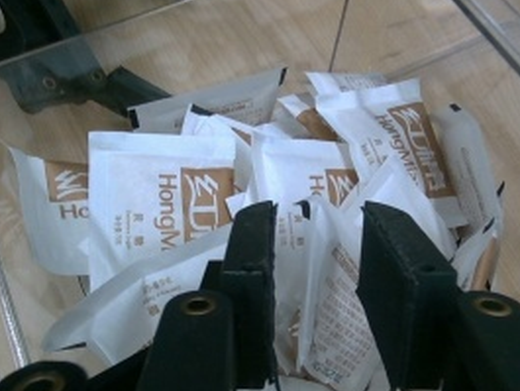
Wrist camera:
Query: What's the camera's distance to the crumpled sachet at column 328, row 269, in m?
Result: Roughly 0.121 metres
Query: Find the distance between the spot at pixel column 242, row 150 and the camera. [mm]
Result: Roughly 157 millimetres
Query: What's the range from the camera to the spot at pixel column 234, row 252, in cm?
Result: Roughly 7.9 centimetres
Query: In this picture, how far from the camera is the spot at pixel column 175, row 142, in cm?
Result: Roughly 15.3 centimetres
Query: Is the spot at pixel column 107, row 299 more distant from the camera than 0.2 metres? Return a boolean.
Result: False
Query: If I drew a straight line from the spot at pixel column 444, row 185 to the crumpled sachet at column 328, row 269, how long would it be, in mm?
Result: Roughly 73 millimetres
